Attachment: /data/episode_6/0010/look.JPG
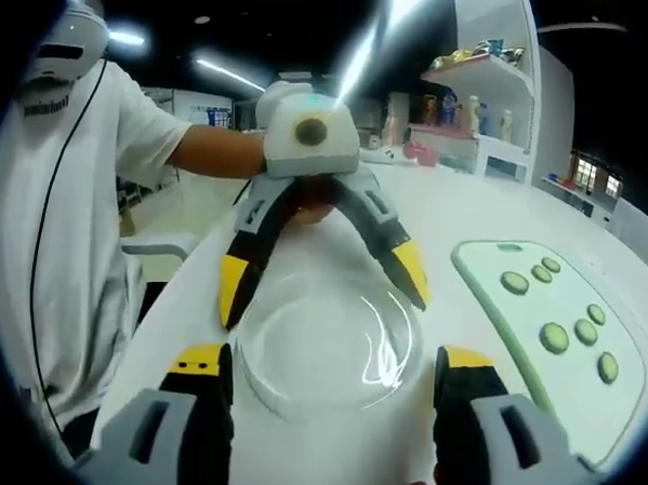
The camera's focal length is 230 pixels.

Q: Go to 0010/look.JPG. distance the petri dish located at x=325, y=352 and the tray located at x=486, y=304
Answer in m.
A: 0.134
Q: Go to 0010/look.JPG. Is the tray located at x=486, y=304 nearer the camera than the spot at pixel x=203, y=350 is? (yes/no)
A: no
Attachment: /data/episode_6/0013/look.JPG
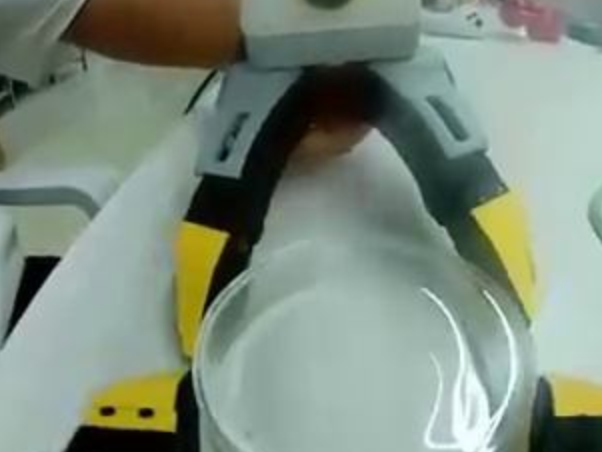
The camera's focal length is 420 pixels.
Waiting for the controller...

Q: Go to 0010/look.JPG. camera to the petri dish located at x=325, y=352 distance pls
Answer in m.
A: 0.124
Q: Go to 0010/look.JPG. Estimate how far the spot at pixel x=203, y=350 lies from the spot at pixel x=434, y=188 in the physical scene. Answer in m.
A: 0.506
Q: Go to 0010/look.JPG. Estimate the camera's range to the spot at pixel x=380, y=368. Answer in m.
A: 0.112
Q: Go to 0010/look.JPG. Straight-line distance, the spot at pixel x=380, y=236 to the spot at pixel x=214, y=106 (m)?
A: 6.875
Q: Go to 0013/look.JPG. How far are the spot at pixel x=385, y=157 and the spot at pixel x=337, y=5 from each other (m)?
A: 0.131
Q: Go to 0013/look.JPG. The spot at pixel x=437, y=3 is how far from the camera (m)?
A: 0.992
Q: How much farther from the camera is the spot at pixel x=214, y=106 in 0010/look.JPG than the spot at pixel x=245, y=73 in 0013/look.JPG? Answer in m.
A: 4.803
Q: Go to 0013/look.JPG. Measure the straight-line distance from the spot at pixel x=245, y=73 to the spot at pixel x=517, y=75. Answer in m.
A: 0.389
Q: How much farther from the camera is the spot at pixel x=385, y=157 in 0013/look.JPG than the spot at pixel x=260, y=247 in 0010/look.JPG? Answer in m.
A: 0.106
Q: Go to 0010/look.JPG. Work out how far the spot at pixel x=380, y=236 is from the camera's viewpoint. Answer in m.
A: 0.159
